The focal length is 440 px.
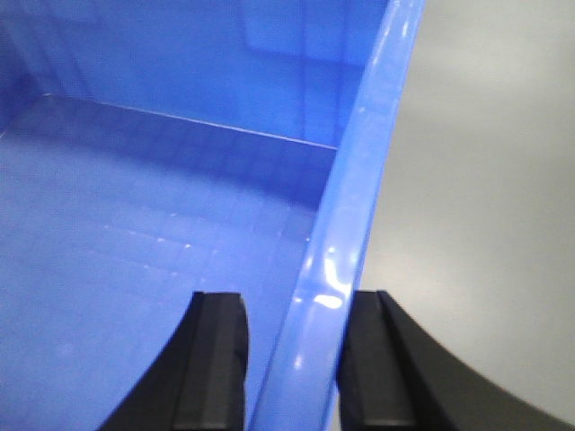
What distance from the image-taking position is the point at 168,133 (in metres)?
0.337

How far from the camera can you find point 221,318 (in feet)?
0.330

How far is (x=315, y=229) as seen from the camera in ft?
0.427

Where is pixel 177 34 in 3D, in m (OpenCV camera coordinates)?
(-0.078, -0.120, 0.320)

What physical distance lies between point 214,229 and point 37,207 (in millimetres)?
147

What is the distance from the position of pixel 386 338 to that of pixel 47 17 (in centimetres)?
36.7

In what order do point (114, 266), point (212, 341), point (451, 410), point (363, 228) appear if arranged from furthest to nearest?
point (114, 266), point (363, 228), point (212, 341), point (451, 410)

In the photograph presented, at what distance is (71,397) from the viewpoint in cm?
25.6

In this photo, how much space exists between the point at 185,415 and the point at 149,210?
250 millimetres

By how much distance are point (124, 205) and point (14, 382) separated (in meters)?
0.127

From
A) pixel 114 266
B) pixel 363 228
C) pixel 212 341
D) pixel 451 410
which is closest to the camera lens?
pixel 451 410

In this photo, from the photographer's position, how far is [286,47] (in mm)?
293

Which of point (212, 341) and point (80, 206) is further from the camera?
point (80, 206)

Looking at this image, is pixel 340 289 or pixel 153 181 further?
pixel 153 181

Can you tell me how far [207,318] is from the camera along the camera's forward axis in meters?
0.099

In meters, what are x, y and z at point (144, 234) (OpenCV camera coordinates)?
(-0.097, 0.023, 0.302)

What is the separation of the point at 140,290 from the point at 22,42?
0.240 m

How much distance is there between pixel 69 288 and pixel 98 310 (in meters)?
0.025

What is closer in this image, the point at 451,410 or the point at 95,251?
the point at 451,410

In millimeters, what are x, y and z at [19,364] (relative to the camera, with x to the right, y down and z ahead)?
(-156, 95, 261)

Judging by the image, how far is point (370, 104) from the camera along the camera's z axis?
158 mm

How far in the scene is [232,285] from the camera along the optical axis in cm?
29.4

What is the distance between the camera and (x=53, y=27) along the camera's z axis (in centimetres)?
34.9
